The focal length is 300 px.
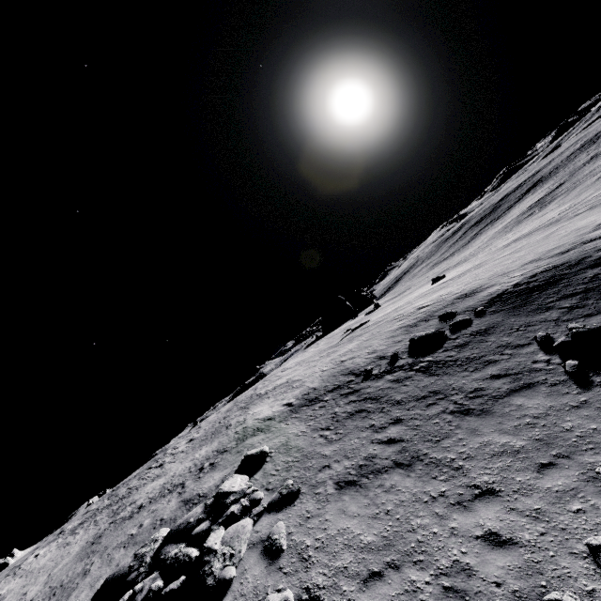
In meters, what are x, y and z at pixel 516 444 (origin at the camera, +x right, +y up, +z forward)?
(5.17, -3.46, 7.20)

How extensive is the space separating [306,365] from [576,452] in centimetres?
2299

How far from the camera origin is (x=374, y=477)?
8492 mm

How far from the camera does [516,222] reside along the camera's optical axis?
48625 mm

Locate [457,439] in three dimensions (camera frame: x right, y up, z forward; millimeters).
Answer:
(4331, -3839, 8273)

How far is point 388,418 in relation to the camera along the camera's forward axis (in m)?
11.0

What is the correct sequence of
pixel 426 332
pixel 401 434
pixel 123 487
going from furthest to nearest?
pixel 123 487, pixel 426 332, pixel 401 434

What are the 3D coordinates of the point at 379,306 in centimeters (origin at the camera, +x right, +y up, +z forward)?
(1627, -125, 6162)

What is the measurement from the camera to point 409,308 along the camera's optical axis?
25172 millimetres

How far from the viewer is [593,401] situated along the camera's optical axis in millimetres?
7262

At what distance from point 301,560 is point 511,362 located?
8.97 metres

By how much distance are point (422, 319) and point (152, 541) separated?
17.4 m

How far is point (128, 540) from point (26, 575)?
31.4 ft

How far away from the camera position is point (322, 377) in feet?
65.8

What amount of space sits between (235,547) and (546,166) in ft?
329

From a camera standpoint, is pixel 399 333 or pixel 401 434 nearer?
pixel 401 434

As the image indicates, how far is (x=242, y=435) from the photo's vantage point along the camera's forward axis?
17328 millimetres

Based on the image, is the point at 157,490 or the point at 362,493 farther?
the point at 157,490

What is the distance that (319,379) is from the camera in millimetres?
19781

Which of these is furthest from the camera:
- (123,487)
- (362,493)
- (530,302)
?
(123,487)

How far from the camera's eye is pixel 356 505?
307 inches

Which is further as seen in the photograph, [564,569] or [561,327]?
[561,327]

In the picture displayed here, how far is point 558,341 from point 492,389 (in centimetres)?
274
